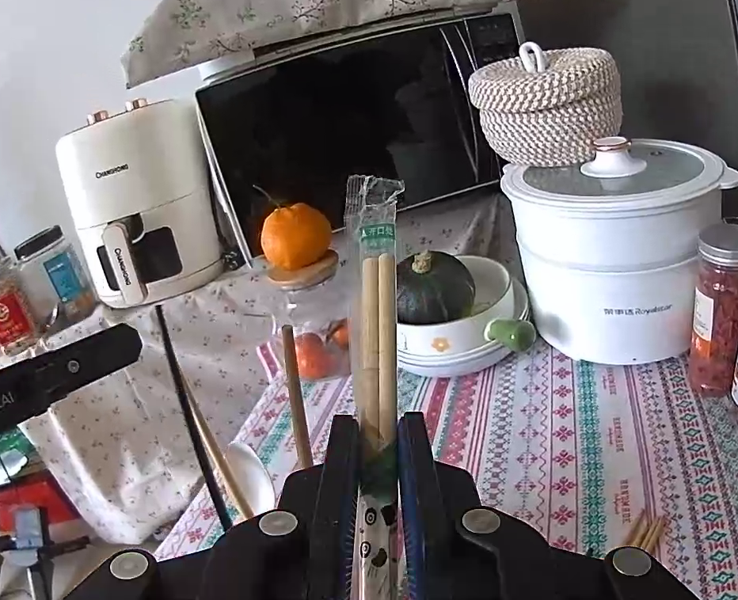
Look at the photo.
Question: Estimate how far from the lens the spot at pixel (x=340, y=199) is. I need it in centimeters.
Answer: It's about 64.9 centimeters away.

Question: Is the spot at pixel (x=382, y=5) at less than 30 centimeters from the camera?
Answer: No.

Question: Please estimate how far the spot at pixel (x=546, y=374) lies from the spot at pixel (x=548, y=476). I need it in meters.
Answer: About 0.133 meters apart.

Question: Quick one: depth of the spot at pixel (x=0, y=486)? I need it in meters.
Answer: Around 0.745 meters.

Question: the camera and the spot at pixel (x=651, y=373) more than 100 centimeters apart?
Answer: No.

